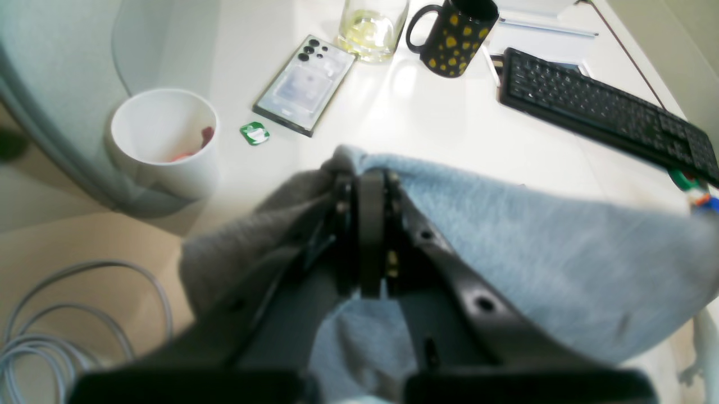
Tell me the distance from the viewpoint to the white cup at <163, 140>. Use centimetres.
29.2 centimetres
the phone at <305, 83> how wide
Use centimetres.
7.9 centimetres
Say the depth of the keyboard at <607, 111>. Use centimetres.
52.2 centimetres
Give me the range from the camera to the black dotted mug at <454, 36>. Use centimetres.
43.2 centimetres
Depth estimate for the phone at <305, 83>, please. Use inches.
16.4 inches
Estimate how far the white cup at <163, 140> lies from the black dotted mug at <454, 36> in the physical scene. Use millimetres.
393 millimetres
